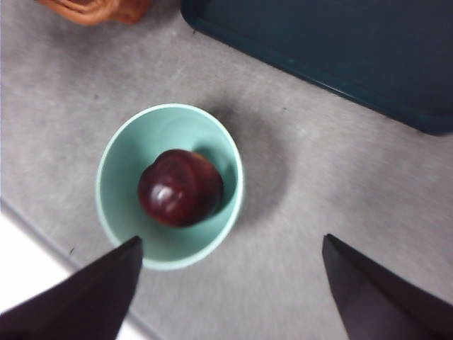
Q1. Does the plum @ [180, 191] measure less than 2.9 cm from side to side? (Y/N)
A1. N

